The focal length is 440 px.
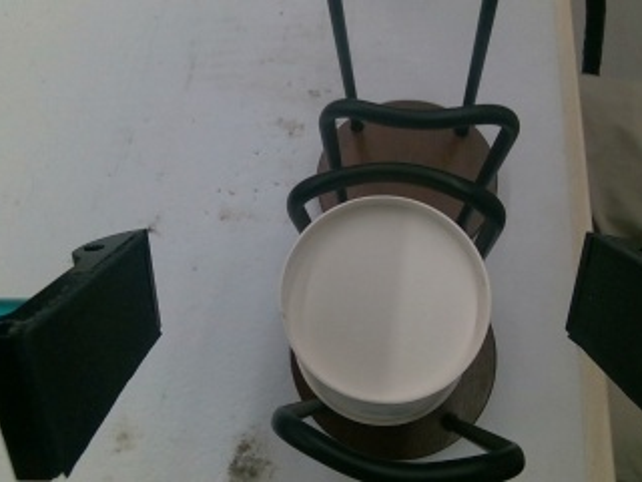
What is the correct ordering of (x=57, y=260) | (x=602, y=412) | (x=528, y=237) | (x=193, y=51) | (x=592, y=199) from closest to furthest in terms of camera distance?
(x=602, y=412) < (x=528, y=237) < (x=57, y=260) < (x=193, y=51) < (x=592, y=199)

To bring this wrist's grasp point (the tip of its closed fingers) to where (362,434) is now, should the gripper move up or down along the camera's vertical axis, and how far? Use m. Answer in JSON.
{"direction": "down", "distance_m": 0.090}

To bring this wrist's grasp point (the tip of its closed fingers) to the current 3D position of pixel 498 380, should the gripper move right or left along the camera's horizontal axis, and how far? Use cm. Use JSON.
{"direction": "right", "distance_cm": 8.1}

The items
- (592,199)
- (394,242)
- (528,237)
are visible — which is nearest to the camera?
(394,242)

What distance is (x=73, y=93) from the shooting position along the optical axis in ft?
1.10

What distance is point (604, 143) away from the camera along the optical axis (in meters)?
0.40

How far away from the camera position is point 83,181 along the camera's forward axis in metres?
0.30

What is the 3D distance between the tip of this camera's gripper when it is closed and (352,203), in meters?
0.02

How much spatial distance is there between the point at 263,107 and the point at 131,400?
205 millimetres

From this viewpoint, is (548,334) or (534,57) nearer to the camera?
(548,334)

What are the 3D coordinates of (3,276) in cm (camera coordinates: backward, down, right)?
(-28.6, 2.3, -21.1)

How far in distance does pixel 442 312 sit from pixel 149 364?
0.653ft

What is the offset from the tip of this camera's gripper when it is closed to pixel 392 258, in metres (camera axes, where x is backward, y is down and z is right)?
(-0.002, -0.002, 0.008)

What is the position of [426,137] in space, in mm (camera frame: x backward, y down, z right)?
(-267, -64, 65)

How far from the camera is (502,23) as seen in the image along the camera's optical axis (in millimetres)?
304

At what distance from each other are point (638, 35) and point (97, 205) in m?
1.25

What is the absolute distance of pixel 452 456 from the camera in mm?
213

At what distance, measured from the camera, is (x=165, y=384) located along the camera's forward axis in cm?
24.5

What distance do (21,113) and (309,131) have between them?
0.23m

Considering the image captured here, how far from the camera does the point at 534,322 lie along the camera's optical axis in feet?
0.76

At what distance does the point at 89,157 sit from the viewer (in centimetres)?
31.1

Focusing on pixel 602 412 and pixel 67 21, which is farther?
pixel 67 21

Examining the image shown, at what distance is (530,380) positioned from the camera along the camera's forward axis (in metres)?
0.22

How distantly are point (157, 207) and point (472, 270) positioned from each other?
23.2 cm

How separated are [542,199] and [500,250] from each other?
0.04 m

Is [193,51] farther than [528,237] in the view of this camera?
Yes

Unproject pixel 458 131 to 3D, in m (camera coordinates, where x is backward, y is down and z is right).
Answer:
(-0.260, -0.066, 0.083)
